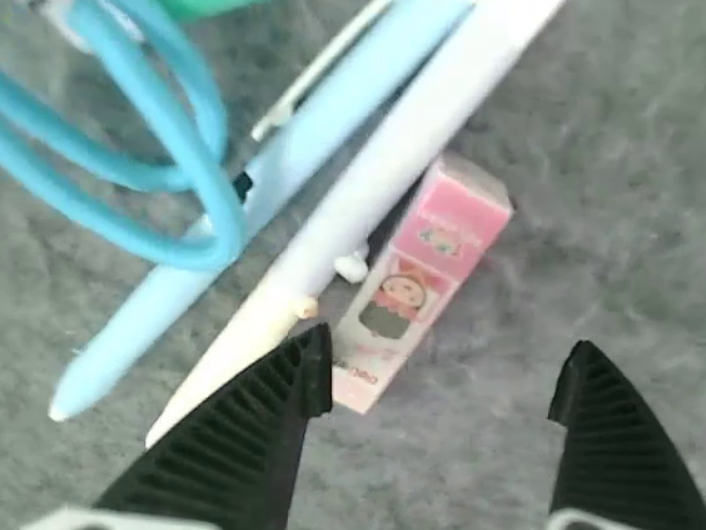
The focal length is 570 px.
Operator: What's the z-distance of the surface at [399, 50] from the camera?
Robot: Its depth is about 10.5cm.
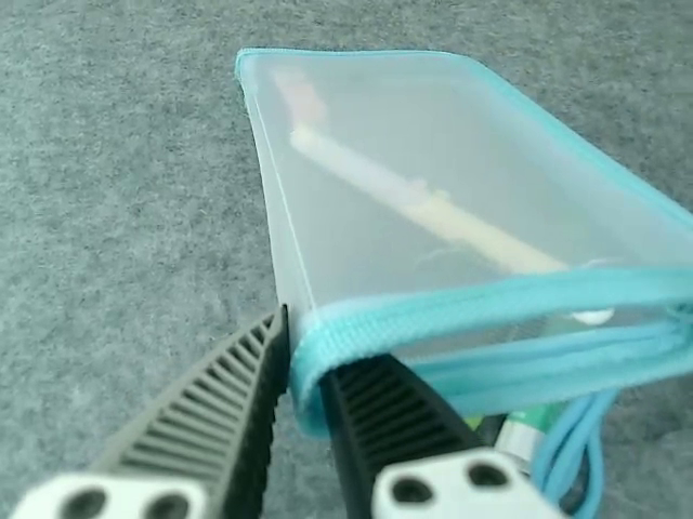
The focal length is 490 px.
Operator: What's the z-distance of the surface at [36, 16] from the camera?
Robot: Its depth is about 24.6cm.
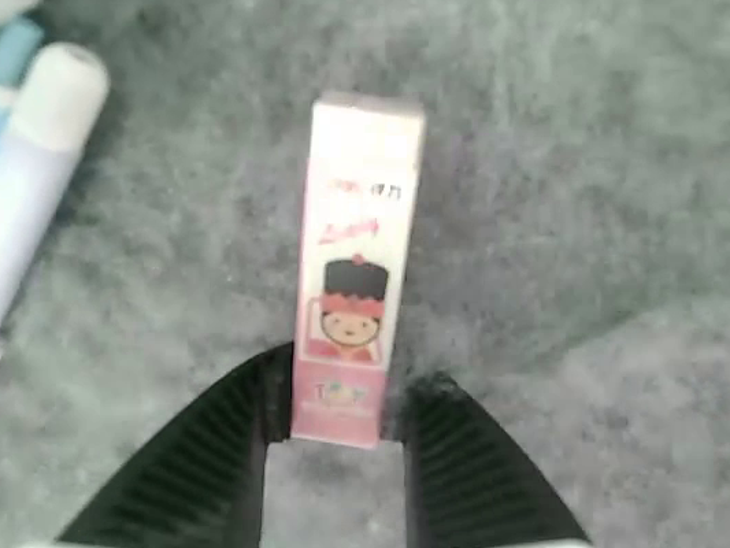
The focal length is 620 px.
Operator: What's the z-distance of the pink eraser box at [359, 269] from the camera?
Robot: Its depth is about 10.7cm.
